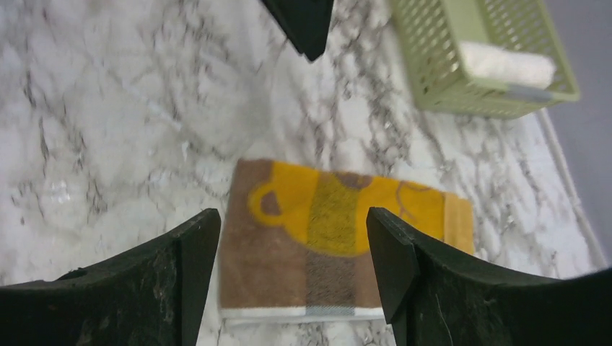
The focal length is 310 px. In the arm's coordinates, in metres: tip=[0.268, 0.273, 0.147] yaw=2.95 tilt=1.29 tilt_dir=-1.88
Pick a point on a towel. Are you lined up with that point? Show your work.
Towel: at (296, 269)
Spot straight below the gripper: (240, 249)
Gap right in the picture ≈ 0.046 m
Gap up in the picture ≈ -0.015 m
Picture right, in the arm's axes = (cos(yaw), sin(yaw)) = (cos(2.95), sin(2.95)) = (-0.982, 0.190)
Picture up, in the arm's axes = (-sin(yaw), cos(yaw)) = (-0.190, -0.982)
Move = gap right * picture right + gap up * picture up = 0.046 * (-0.982, 0.190) + (-0.015) * (-0.190, -0.982) = (-0.042, 0.023) m
Goal = tip + move = (0.268, 0.273) + (-0.042, 0.023) = (0.226, 0.296) m
Length of the move = sqrt((-0.042)^2 + 0.023^2) = 0.048 m
Lined up (within 0.02 m)? 0.048 >= 0.02, so no
